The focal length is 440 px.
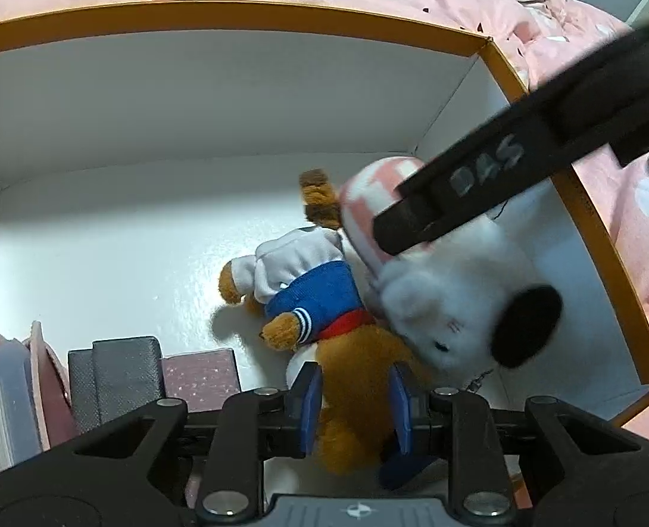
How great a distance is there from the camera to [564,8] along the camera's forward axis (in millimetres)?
867

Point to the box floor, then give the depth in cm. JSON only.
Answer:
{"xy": [118, 252], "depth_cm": 22.6}

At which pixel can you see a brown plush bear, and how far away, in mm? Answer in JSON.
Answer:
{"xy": [320, 311], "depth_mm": 185}

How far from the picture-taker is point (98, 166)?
0.245 m

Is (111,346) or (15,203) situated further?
(15,203)

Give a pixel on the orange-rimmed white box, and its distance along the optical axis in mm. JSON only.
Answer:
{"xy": [213, 13], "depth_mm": 179}

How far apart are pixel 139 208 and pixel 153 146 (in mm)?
38

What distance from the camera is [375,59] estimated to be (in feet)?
0.759

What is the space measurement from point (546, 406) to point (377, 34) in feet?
0.658

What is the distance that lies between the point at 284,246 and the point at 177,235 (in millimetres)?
77

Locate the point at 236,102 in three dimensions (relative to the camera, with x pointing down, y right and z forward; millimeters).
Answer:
(-90, -51, 236)

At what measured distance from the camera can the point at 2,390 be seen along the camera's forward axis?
0.096m

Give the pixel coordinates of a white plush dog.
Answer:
(469, 299)

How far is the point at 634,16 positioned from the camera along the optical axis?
1500 millimetres

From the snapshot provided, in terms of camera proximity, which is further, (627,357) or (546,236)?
(546,236)

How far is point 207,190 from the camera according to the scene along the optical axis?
0.257m

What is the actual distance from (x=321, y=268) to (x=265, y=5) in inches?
4.96

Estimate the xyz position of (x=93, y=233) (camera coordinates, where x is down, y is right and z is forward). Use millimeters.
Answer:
(-17, -130, 226)

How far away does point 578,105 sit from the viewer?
8.1cm

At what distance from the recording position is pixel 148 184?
9.78 inches

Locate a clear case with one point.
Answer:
(2, 401)

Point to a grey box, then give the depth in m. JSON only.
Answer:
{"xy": [124, 371], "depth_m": 0.131}

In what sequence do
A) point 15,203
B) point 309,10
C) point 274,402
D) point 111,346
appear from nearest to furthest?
1. point 274,402
2. point 111,346
3. point 309,10
4. point 15,203
